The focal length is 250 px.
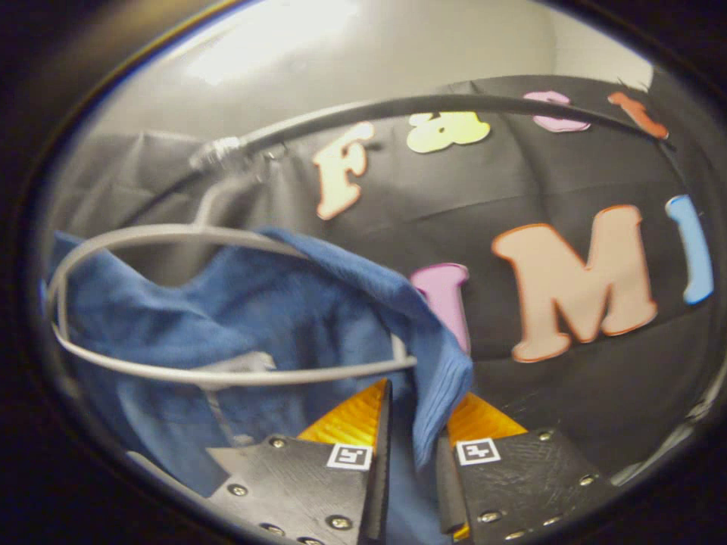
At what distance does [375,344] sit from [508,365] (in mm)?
393

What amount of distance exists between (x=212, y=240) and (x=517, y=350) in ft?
1.642

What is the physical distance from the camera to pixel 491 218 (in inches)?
17.14

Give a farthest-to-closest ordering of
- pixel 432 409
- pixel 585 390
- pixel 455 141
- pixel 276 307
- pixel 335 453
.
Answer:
pixel 455 141
pixel 585 390
pixel 276 307
pixel 432 409
pixel 335 453

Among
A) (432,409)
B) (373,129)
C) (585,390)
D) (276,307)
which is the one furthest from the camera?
(373,129)

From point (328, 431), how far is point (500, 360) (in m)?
0.441

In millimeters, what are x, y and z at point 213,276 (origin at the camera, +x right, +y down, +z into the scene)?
(-106, 2, 145)

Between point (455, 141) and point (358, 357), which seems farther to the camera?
point (455, 141)

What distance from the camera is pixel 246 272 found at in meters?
0.147

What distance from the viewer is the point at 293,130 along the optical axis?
0.140 meters

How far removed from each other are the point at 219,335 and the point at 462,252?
45.5 centimetres

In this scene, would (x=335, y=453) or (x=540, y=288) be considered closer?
(x=335, y=453)

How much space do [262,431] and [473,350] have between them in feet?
1.423

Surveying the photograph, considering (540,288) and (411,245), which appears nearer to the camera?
(540,288)

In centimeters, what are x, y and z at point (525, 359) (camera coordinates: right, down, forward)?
(30.8, 19.4, 36.6)

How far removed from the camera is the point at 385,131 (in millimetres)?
652

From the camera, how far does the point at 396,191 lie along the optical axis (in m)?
0.582

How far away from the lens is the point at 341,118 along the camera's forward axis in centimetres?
13.6

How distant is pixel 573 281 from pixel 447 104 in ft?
1.375

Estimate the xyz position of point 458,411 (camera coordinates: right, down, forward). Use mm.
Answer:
(43, 77, 93)

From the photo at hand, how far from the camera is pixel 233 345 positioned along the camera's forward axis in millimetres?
127

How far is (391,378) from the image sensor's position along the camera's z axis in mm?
142

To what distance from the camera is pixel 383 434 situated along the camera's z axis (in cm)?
8.0
